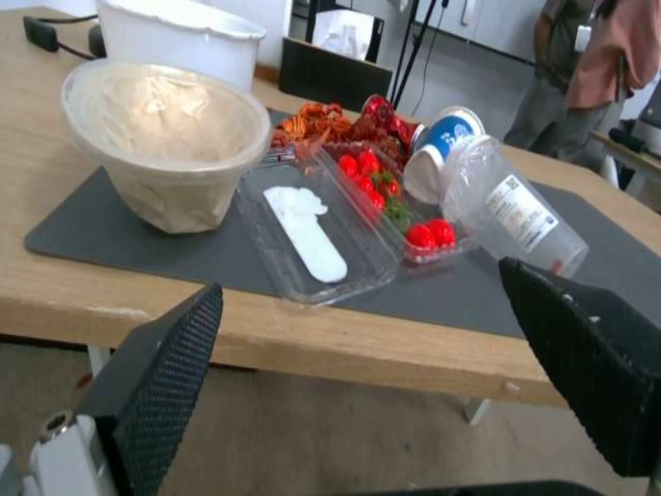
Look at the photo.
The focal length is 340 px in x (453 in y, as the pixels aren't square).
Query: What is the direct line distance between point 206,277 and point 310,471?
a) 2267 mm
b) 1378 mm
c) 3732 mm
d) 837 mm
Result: d
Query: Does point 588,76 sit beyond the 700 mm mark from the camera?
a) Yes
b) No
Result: a
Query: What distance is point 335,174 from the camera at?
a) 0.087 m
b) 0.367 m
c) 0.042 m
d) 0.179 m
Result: b
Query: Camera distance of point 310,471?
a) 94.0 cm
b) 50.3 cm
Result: a
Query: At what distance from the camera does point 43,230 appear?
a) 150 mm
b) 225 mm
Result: b
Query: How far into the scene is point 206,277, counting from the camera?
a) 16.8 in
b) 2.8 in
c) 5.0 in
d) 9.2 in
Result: d
